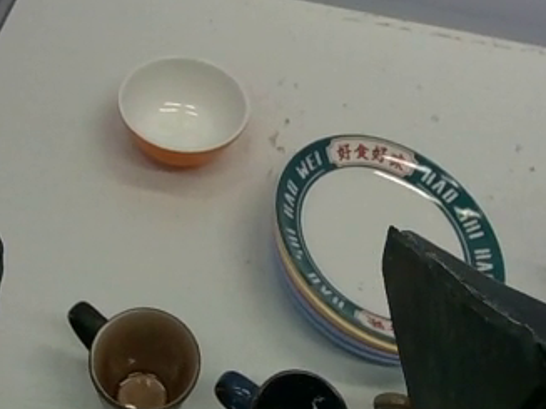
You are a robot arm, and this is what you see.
Q1. Check: the point at (456, 291) nearer than 16 cm to camera?
A1. Yes

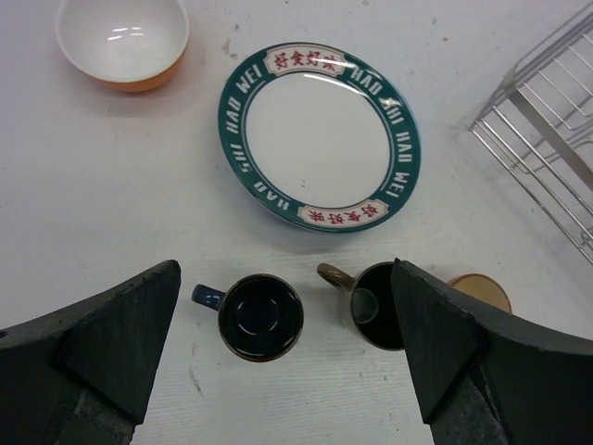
Q2. Check: the point at (2, 250) nearer than 50 cm to camera?
A2. Yes

